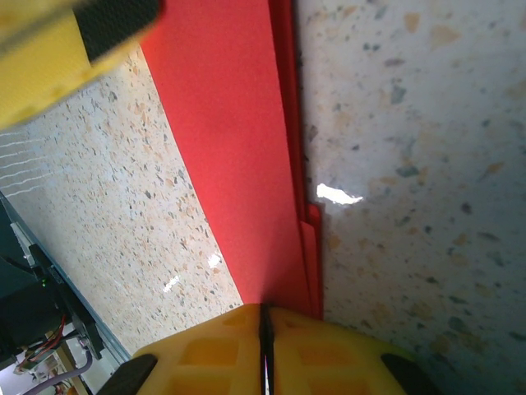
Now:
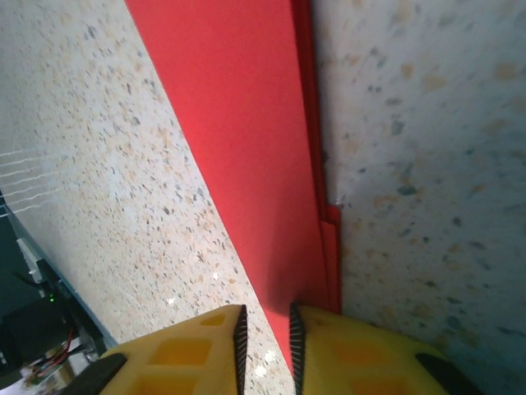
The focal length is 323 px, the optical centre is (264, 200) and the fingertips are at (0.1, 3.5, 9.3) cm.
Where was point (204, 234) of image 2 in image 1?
[187, 220]
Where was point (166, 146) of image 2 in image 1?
[144, 123]
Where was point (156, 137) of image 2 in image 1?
[134, 113]
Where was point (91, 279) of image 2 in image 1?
[81, 265]
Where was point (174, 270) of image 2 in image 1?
[159, 257]
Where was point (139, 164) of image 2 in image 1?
[119, 144]
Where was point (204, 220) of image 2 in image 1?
[186, 205]
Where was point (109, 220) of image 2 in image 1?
[94, 204]
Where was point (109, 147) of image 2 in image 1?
[89, 126]
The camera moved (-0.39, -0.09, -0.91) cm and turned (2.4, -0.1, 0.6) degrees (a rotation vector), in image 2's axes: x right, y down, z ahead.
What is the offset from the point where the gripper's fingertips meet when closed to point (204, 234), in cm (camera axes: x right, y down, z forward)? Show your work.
Match in image 1: (187, 220)
Lens distortion: small
With the camera's turn undone = (187, 220) rotated by (-2.4, 0.1, -0.6) degrees = (188, 234)
Parallax in x = 188 − 204 = -16 px
Pixels from centre = 188 − 264 = -76 px
Depth = (focal length × move right − pixels from centre × move ahead) / parallax = (323 × (-0.39) − (-76) × (-0.91)) / (-16) = (-125.97 − 69.16) / (-16) = -195.13 / (-16) = 12.2 cm
Right of the camera = (x − centre x) × depth / focal length = (204 − 264) × 12.2 / 323 = -2.3 cm
Down from the camera = (y − centre y) × depth / focal length = (234 − 200) × 12.2 / 323 = 1.3 cm
From the fingertips = (right, down, depth) − fingertips = (-2.3, 1.3, 12.2) − (0.1, 3.5, 9.3) = (-2.4, -2.2, 2.9) cm
Between the fingers? no
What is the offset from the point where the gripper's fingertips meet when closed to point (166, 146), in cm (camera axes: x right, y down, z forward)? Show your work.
Match in image 1: (144, 123)
Lens distortion: small
With the camera's turn undone = (144, 123) rotated by (-2.4, 0.1, -0.6) degrees = (145, 138)
Parallax in x = 145 − 166 = -21 px
Pixels from centre = 145 − 264 = -119 px
Depth = (focal length × move right − pixels from centre × move ahead) / parallax = (323 × (-0.39) − (-119) × (-0.91)) / (-21) = (-125.97 − 108.29) / (-21) = -234.26 / (-21) = 11.2 cm
Right of the camera = (x − centre x) × depth / focal length = (166 − 264) × 11.2 / 323 = -3.4 cm
Down from the camera = (y − centre y) × depth / focal length = (146 − 200) × 11.2 / 323 = -1.9 cm
From the fingertips = (right, down, depth) − fingertips = (-3.4, -1.9, 11.2) − (0.1, 3.5, 9.3) = (-3.5, -5.4, 1.9) cm
Between the fingers? no
